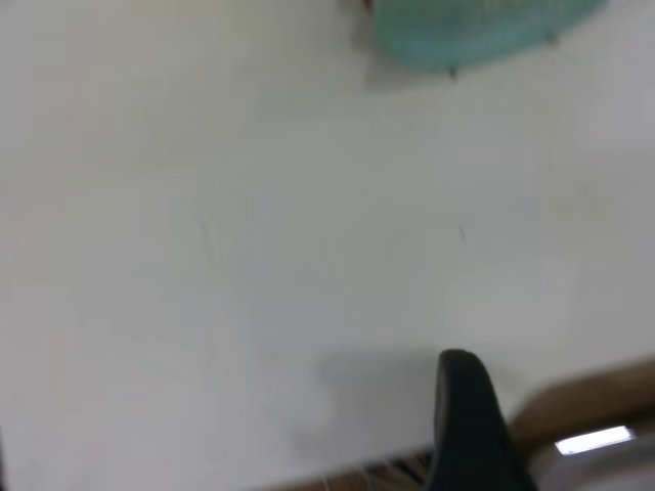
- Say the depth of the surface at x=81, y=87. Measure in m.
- Roughly 0.553 meters
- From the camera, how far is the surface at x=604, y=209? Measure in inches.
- Roughly 19.1 inches
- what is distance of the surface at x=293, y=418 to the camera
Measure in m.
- Roughly 0.491 meters
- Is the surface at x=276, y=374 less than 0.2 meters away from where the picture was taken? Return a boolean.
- False
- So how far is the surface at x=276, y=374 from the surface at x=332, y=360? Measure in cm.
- Roughly 4.6 centimeters
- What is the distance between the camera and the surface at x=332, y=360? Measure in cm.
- Roughly 49.3 centimeters
